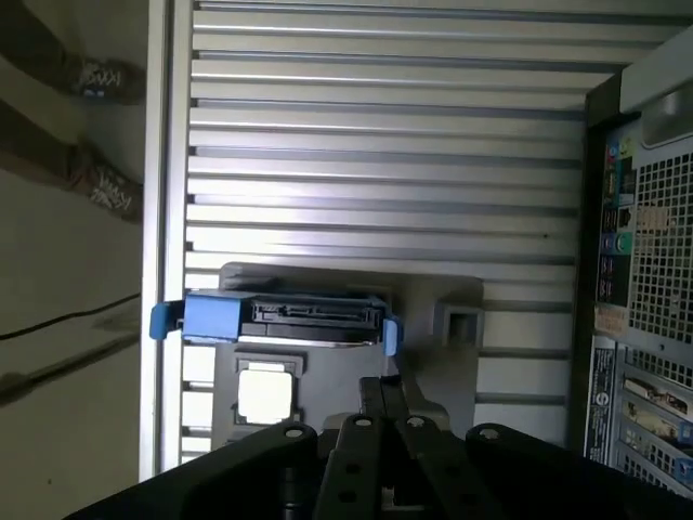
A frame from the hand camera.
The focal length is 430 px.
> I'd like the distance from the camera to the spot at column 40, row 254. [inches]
46.2
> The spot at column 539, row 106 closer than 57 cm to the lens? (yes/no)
Yes.
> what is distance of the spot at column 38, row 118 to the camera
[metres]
1.156
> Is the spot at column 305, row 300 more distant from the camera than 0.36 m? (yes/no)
No.
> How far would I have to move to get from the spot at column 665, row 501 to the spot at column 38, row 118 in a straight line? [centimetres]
148.0
